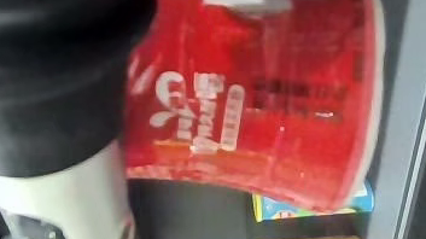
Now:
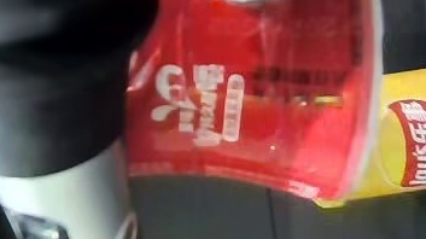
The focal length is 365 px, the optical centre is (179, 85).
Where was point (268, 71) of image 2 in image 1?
moved
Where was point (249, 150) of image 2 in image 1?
moved
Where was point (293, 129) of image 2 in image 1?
moved
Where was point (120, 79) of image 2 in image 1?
on the gripper
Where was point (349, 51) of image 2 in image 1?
moved
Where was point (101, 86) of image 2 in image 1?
on the gripper
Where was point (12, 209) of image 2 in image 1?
on the gripper
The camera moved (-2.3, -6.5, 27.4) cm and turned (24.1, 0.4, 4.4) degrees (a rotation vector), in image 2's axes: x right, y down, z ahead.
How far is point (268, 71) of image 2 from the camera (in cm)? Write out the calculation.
Match in image 1: it moved, so can't triangulate
Depth ≈ 9.3 cm
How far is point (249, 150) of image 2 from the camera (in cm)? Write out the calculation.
Match in image 1: it moved, so can't triangulate
Depth ≈ 9.6 cm
